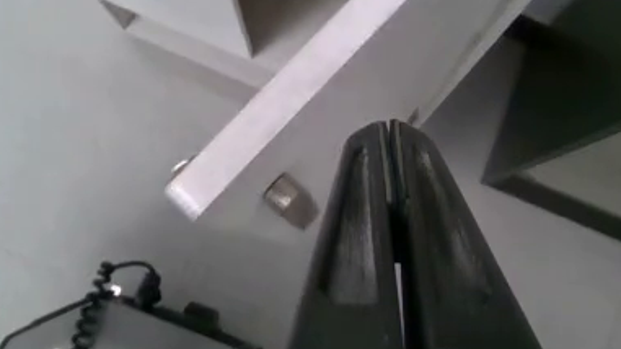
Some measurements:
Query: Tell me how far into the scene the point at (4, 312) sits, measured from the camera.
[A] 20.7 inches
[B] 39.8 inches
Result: [B]
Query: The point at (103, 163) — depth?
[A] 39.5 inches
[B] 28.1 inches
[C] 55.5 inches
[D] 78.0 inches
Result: [A]
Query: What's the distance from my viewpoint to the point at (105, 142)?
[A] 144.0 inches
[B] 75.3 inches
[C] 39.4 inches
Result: [C]
